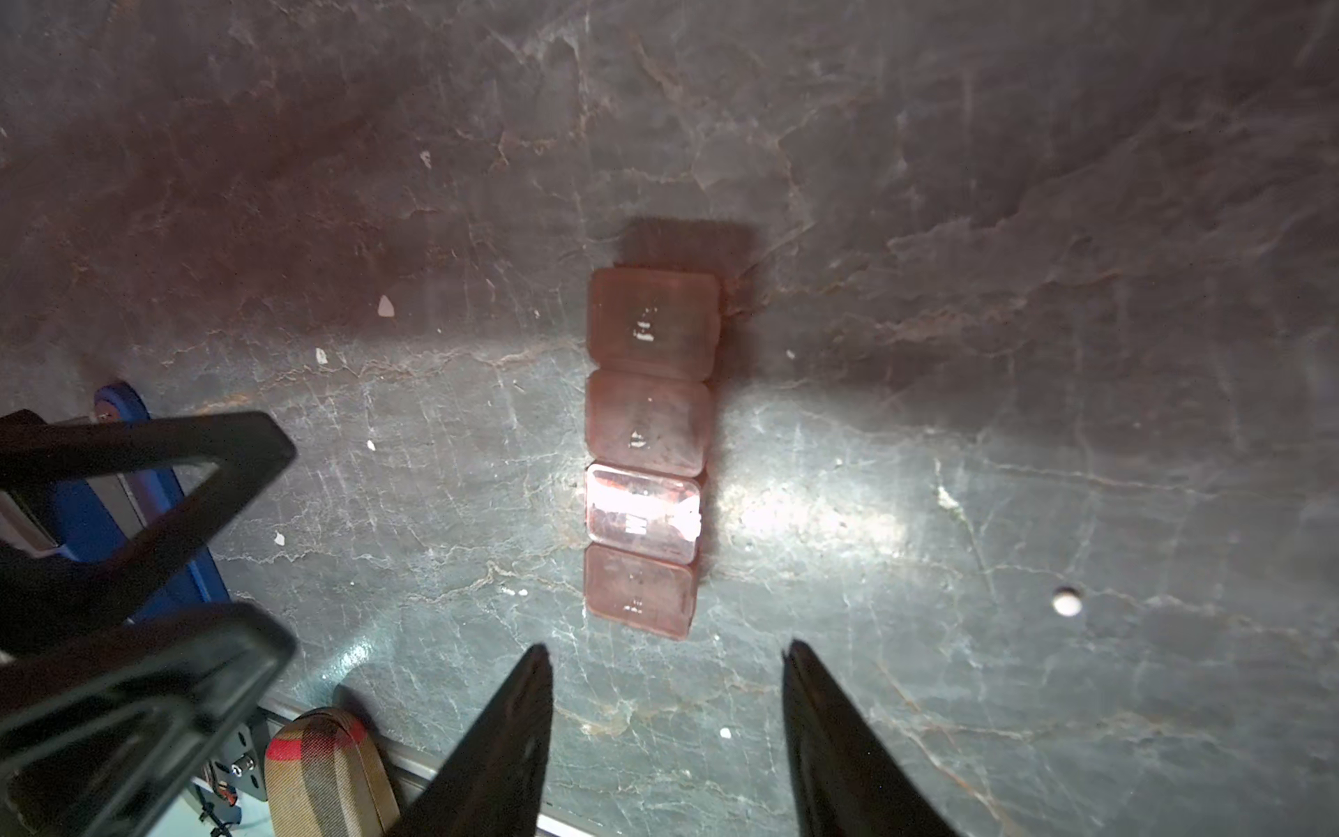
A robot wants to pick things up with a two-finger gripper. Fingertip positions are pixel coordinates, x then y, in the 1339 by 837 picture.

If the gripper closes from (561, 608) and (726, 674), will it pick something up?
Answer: No

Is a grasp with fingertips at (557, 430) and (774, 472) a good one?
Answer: Yes

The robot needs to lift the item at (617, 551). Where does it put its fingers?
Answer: [[579, 434], [747, 467]]

